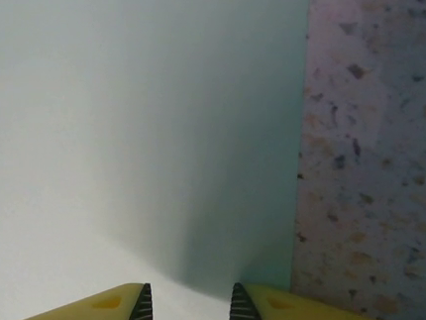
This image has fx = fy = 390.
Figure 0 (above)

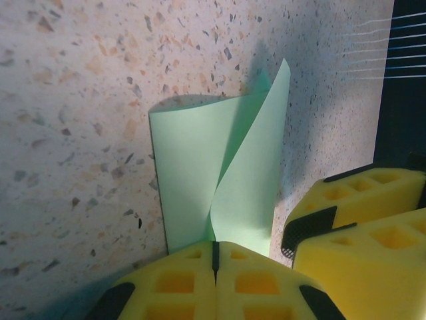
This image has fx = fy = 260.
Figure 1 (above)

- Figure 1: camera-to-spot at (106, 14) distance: 6 cm
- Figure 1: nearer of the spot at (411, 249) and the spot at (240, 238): the spot at (411, 249)
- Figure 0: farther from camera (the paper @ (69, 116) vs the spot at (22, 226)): the spot at (22, 226)
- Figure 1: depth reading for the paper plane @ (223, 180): 10 cm
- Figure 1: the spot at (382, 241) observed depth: 8 cm
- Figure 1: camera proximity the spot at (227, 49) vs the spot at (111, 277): the spot at (111, 277)
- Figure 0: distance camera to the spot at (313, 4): 7 cm
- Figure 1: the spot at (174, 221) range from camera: 8 cm
